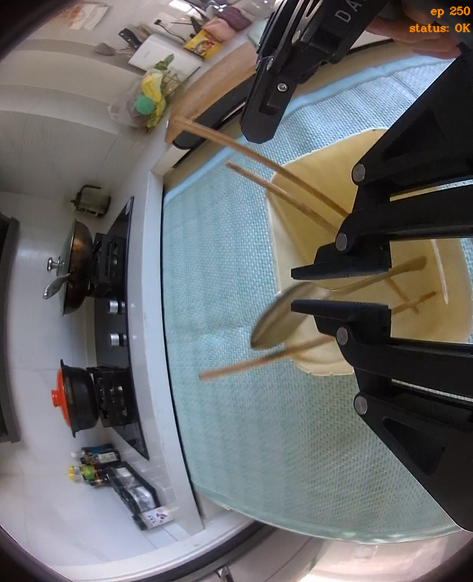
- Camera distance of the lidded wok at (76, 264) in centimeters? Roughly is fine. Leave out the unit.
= 50
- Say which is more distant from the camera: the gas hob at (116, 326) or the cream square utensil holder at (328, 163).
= gas hob
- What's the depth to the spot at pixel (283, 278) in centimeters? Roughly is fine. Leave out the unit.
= 16
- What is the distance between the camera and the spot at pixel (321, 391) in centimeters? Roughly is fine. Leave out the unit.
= 25
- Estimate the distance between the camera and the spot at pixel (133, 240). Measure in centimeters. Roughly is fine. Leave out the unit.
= 53
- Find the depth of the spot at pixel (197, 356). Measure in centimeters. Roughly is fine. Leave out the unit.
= 40
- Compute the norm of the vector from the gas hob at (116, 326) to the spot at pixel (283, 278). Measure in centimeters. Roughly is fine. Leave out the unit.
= 54
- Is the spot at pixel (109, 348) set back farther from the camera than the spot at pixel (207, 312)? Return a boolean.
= True
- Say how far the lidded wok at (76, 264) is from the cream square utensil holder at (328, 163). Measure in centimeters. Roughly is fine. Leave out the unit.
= 63
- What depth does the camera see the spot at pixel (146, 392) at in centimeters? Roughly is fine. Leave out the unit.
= 42
